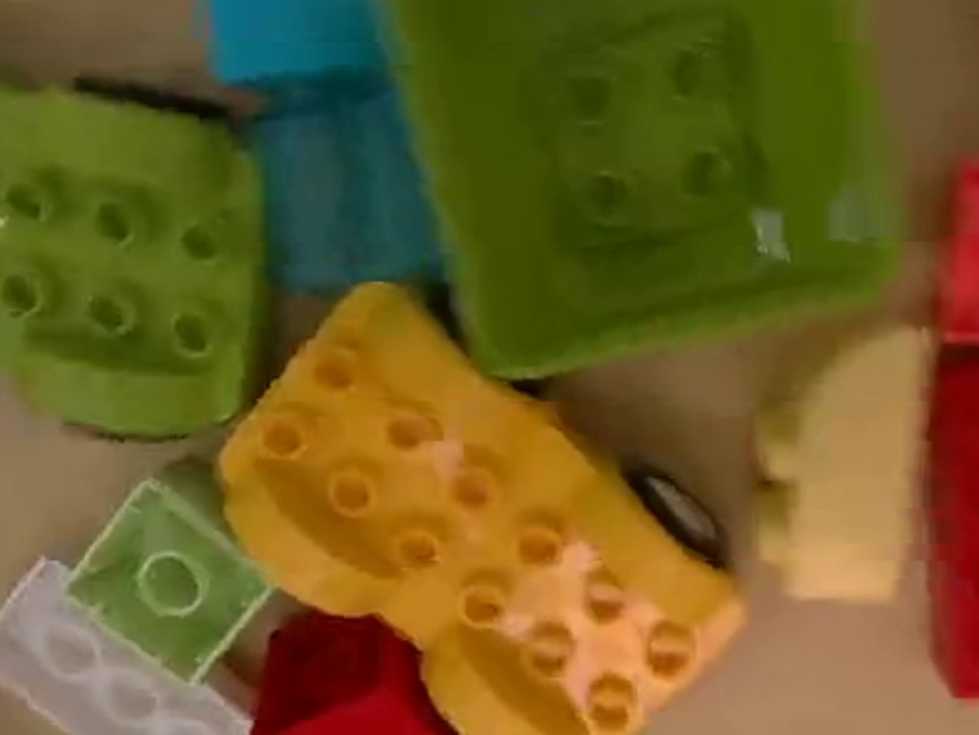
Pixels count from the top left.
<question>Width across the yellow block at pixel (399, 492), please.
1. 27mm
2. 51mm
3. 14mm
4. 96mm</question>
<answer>2. 51mm</answer>
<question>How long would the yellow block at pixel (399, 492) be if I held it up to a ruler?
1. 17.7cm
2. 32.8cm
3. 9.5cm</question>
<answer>3. 9.5cm</answer>
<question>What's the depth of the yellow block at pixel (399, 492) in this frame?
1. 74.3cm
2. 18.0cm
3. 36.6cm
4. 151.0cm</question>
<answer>2. 18.0cm</answer>
